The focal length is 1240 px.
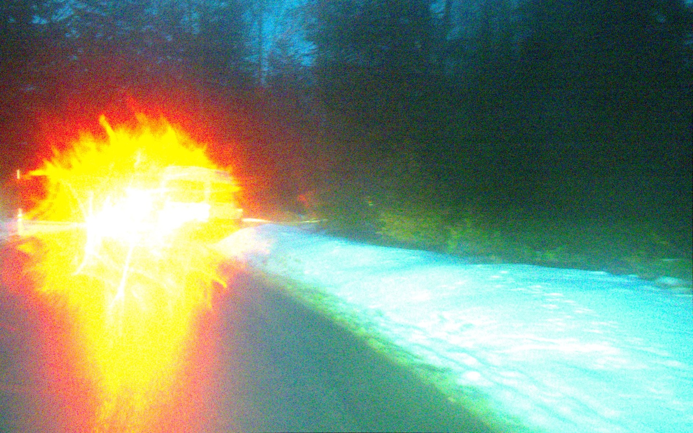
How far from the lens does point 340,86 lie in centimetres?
3350

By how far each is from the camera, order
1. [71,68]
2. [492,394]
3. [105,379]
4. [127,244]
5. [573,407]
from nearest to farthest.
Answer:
[573,407], [492,394], [105,379], [127,244], [71,68]

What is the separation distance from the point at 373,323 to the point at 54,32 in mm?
67711

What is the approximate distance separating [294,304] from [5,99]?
6351 cm

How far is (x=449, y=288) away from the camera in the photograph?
15637 millimetres

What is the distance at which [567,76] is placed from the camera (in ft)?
67.6

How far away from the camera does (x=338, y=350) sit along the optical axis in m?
11.8

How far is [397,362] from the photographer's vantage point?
438 inches

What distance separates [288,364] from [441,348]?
186cm

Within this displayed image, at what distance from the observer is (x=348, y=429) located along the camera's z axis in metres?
8.09

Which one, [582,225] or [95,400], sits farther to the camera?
[582,225]

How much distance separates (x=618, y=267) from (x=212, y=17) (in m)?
57.2

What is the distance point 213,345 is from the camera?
12.4 meters

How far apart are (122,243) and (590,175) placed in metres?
10.5

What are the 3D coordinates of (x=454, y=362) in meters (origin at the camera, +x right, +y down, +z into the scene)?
(0.97, 1.31, 10.90)

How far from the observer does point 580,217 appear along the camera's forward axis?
803 inches

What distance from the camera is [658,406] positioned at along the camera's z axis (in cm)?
841

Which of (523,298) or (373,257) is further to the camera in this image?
(373,257)

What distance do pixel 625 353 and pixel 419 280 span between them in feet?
20.1

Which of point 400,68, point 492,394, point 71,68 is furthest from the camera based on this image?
point 71,68

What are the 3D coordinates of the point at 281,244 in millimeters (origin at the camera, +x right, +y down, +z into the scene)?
(-1499, 758, 29631)

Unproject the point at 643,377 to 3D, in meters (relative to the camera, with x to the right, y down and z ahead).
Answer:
(2.36, 1.30, 9.75)

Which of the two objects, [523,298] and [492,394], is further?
[523,298]
